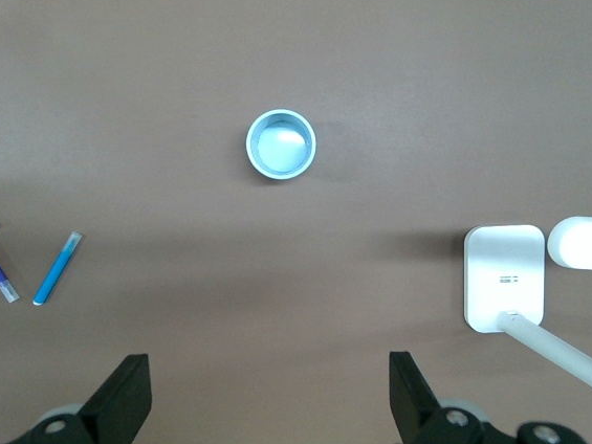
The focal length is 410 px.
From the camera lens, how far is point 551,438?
0.094 metres

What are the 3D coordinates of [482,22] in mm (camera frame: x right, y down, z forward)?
(280, -300, 596)

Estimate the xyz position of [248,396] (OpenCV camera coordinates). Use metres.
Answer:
(-0.078, 0.287, 0.673)

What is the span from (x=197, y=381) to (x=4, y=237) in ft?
1.272

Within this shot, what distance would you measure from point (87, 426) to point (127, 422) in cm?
2.0

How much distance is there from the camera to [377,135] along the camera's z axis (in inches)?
24.37

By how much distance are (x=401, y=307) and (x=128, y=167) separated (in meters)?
0.485

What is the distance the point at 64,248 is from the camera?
635 millimetres

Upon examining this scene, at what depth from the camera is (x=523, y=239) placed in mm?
618

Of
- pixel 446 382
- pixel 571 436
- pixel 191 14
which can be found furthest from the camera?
pixel 446 382

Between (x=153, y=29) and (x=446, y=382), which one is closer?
(x=153, y=29)

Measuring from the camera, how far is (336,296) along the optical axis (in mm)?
650

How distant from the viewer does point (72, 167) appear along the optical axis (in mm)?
631

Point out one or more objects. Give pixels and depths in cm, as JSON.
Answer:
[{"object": "blue cup", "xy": [282, 145], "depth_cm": 61.0}]

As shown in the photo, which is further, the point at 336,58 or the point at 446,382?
the point at 446,382

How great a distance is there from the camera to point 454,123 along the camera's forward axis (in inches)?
24.20

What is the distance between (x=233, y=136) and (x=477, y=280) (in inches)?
17.23

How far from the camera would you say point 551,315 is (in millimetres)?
649
